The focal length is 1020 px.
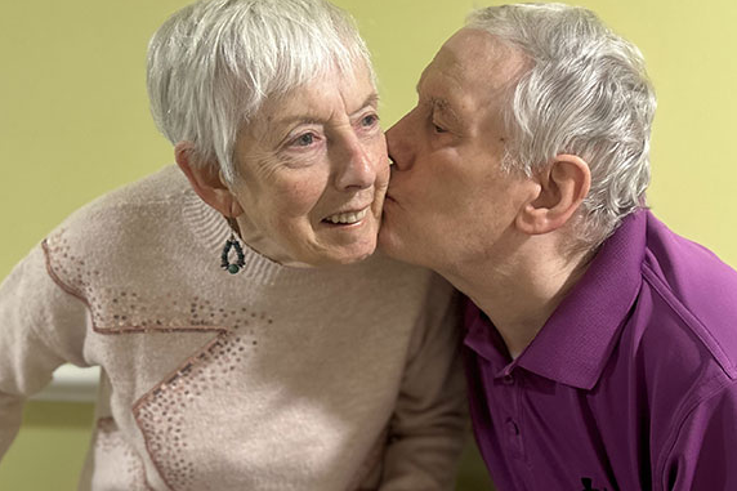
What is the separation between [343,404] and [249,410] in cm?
13

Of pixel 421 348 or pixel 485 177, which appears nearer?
pixel 485 177

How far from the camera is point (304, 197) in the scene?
3.67 feet

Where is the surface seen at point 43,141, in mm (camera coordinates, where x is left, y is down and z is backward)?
(479, -154, -1531)

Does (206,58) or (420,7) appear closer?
(206,58)

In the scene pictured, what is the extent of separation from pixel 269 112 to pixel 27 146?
1.99 feet

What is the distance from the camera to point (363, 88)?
1121 mm

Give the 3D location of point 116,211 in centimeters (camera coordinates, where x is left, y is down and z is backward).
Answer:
(32, -4, -132)

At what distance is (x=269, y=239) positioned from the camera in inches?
49.3

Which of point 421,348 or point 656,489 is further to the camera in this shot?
point 421,348

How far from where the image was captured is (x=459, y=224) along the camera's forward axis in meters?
1.20

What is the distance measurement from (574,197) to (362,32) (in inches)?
17.4

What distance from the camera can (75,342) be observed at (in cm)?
142

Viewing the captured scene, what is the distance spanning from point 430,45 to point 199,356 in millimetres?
540

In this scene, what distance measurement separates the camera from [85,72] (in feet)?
4.89

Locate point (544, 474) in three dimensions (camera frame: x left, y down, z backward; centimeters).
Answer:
(-23, 30, -132)

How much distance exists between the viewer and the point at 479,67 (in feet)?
3.84

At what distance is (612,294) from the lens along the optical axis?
120cm

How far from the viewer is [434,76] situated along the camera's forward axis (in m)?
1.21

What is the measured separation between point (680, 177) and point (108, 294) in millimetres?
819

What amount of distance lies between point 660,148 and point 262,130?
656 millimetres
